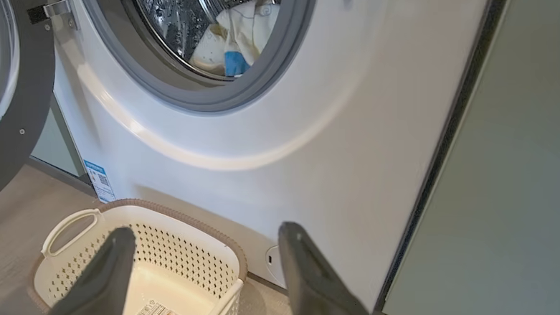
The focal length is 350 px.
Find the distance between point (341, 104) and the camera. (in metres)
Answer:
0.353 metres
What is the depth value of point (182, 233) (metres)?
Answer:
0.547 metres
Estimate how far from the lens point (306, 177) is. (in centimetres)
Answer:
41.8 centimetres
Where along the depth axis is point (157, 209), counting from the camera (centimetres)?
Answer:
55.1 centimetres
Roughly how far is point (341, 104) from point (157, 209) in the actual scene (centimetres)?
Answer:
35.0 centimetres
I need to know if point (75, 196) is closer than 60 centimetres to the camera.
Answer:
no
